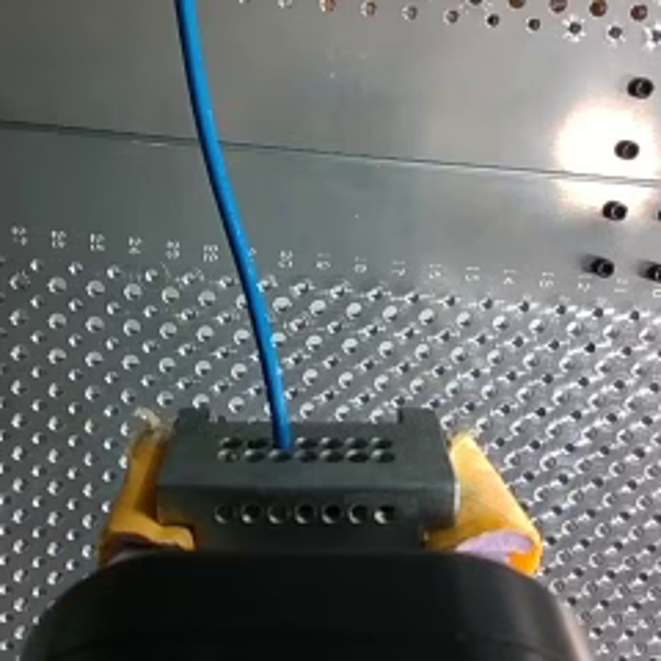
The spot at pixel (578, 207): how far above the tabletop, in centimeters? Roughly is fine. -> 0 centimetres
